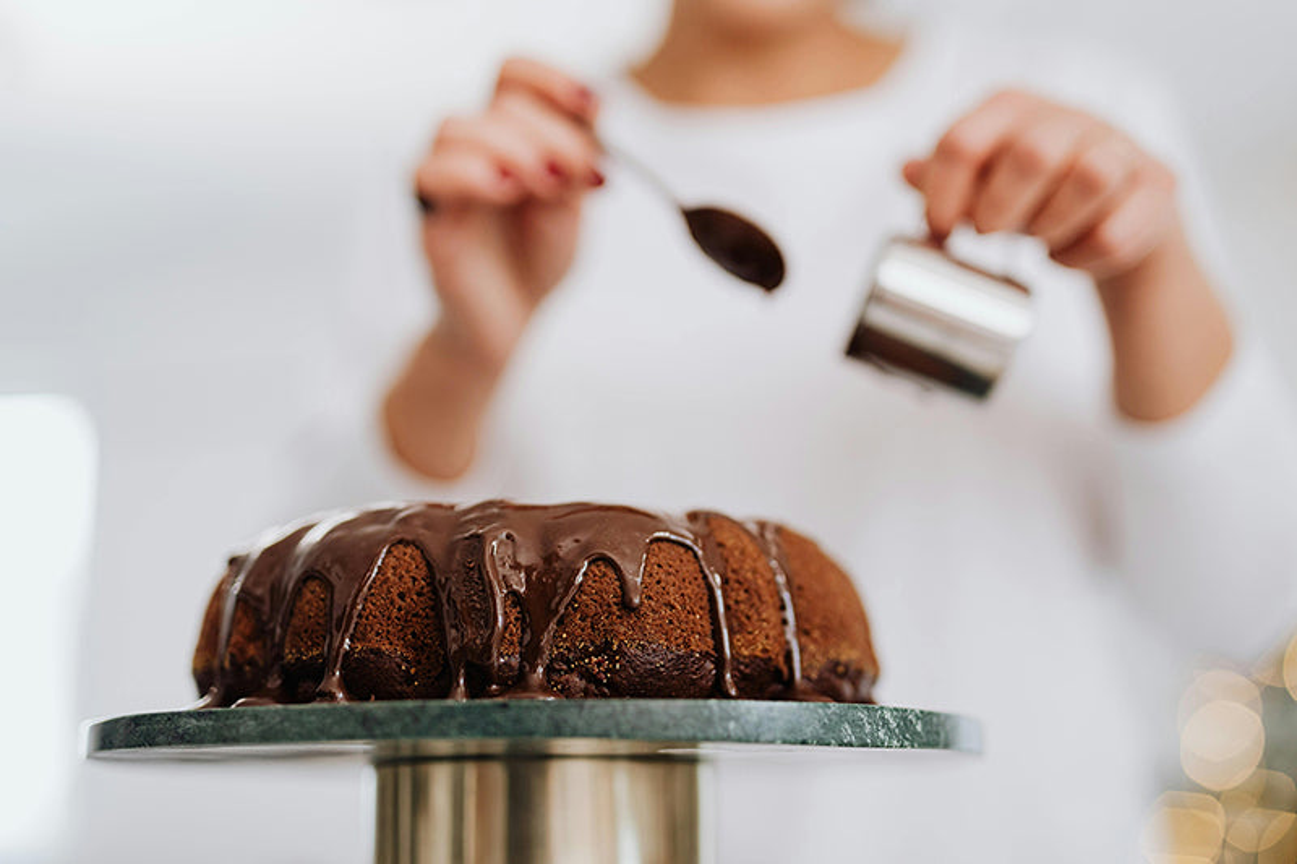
Prompt: Find which of the small stainless steel pitcher and the cake at (x=534, y=608) lies farther from the camera.
Response: the small stainless steel pitcher

Prompt: Would the small stainless steel pitcher go between two walls 200 mm apart? Answer yes or no.
Response: yes

Prompt: Tell me the distance between the camera and the green marble cake stand top at (x=526, y=731). Measure in millimeters.
Response: 632 mm

Prompt: Which object is longer along its longest side, the cake at (x=534, y=608) or the green marble cake stand top at (x=526, y=731)?
Response: the green marble cake stand top

Prompt: What's the spatial distance between the green marble cake stand top at (x=526, y=731) and the cake at (x=534, y=608)? Measure in millimeters.
Response: 99 mm

